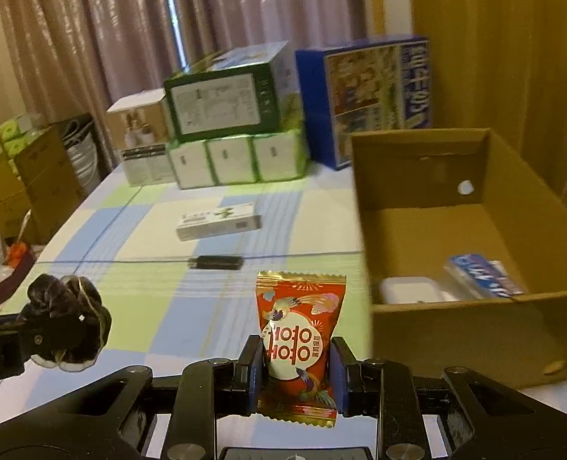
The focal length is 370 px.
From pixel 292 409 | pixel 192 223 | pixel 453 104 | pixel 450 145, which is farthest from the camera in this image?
pixel 453 104

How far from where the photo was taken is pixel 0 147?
1330 mm

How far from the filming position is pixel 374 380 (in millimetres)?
94

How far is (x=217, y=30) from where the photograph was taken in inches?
57.27

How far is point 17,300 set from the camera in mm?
519

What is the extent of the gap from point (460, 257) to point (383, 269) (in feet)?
0.396

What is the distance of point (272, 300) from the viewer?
146mm

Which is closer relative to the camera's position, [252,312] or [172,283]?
[252,312]

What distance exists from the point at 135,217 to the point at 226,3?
1.179 meters

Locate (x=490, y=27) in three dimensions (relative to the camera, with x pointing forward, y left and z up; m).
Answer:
(0.663, -0.459, 0.468)

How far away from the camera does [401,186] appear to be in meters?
0.535

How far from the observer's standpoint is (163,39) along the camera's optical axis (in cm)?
146.9

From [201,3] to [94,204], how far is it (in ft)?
3.615

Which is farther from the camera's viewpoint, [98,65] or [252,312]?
[98,65]

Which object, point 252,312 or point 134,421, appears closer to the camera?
point 134,421

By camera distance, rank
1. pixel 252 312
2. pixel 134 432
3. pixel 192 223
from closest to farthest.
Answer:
pixel 134 432
pixel 252 312
pixel 192 223

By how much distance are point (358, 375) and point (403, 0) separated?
0.887 m

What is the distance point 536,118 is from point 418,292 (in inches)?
30.34

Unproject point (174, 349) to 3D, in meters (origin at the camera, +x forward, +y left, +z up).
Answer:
(0.401, 0.126, -0.135)

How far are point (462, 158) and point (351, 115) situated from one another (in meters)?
0.231

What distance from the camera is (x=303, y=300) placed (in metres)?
0.143

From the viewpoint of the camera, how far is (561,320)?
22.4 centimetres

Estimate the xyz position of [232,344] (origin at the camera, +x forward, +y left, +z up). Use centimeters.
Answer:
(39.7, 5.7, -12.5)
